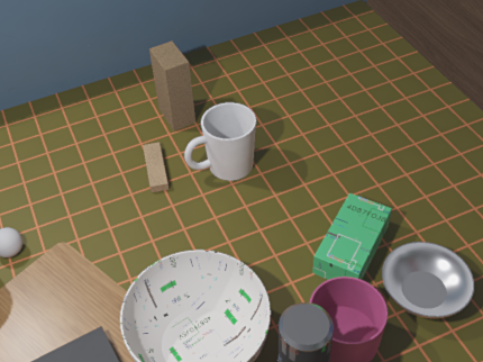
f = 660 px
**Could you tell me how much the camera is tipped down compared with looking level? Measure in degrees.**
48

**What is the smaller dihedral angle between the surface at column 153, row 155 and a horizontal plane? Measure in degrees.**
0

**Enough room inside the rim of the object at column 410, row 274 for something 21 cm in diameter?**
No.

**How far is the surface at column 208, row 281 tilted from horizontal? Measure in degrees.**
57

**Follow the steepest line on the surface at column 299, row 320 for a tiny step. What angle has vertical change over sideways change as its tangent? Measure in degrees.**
0

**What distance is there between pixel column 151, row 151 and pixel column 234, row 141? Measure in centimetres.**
16

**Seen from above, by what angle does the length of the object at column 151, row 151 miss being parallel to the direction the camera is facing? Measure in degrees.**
11

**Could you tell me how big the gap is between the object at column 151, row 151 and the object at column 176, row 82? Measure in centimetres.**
4

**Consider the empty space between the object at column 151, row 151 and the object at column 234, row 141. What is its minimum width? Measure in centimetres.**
4

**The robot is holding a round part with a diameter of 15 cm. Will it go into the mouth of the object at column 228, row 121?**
No.

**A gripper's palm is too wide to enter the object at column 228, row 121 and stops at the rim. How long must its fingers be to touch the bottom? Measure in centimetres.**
8

